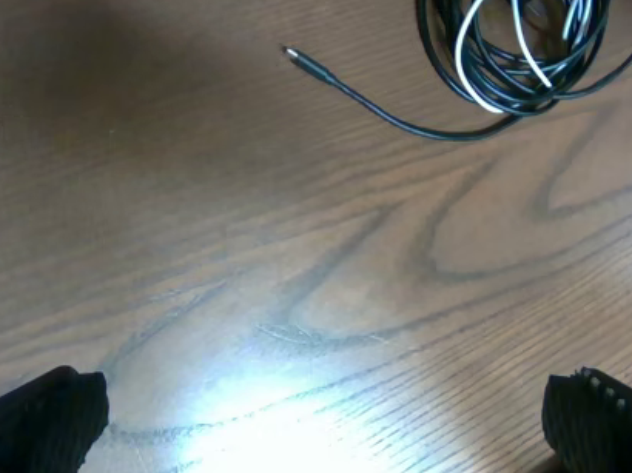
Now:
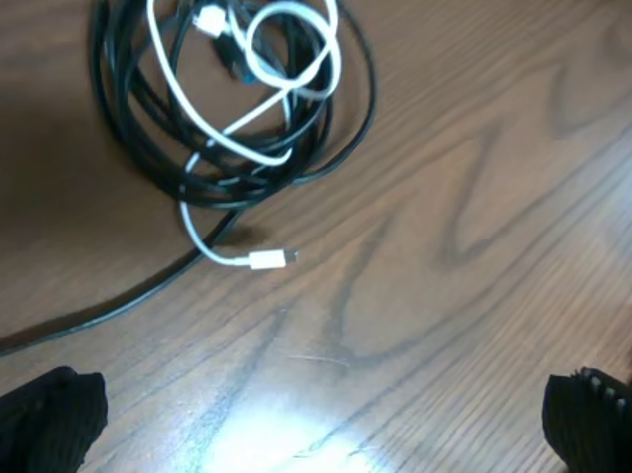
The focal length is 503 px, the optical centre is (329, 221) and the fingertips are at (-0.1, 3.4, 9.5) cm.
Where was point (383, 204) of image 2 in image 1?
[494, 145]
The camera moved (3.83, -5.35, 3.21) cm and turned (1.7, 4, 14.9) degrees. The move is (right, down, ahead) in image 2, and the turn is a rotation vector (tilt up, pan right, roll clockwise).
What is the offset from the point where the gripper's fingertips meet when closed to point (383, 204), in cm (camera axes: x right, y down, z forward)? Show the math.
Same point in image 1: (494, 145)
Lens distortion: small
With the camera's turn undone = (494, 145) rotated by (-1.7, -4, -14.9) degrees = (433, 127)
Shift in y = 127 - 204 = -77 px
Pixels from centre = 127 - 221 = -94 px
Depth = (focal length * move down - pixels from centre * move ahead) / shift = (503 * (-5.35) - (-94) * 3.21) / (-77) = (-2691.05 - (-301.74)) / (-77) = -2389.31 / (-77) = 31.0 cm
Right of the camera = (x - centre x) * depth / focal length = (383 - 329) * 31.0 / 503 = 3.3 cm
Down from the camera = (y - centre y) * depth / focal length = (204 - 221) * 31.0 / 503 = -1.0 cm
Offset = (right, down, depth) - fingertips = (3.3, -1.0, 31.0) - (-0.1, 3.4, 9.5) = (3.4, -4.4, 21.5) cm
Between the fingers? no
